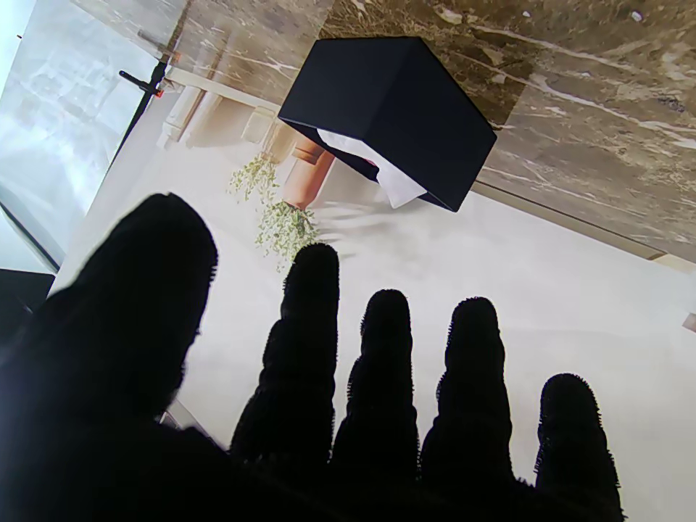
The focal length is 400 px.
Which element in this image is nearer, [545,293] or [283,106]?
[283,106]

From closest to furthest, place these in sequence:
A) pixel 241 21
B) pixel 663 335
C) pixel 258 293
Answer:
1. pixel 241 21
2. pixel 663 335
3. pixel 258 293

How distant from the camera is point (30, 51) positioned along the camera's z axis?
186.6cm

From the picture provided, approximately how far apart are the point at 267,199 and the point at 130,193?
483 mm

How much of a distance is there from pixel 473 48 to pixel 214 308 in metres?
0.729

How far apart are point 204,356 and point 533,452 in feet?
2.059

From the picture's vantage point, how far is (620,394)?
474mm

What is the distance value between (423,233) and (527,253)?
158mm

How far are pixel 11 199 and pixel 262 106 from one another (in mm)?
1853

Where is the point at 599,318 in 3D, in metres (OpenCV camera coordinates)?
(0.323, 0.074, 0.503)

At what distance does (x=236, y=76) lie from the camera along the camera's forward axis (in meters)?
0.652

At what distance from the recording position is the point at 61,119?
5.946 ft

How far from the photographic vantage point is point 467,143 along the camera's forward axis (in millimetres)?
322

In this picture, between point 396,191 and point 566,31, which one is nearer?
point 566,31

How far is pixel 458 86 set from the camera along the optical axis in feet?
0.957

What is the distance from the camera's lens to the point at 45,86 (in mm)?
1860

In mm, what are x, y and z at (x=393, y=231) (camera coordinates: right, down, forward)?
(77, -49, 665)

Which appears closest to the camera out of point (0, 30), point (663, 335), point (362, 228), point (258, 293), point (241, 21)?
point (241, 21)

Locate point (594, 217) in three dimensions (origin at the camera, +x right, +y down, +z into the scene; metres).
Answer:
(0.265, -0.047, 0.423)

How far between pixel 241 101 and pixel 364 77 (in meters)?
0.677

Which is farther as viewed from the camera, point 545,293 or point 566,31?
point 545,293

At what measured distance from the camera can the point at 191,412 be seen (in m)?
0.813

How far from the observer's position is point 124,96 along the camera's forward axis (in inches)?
64.30
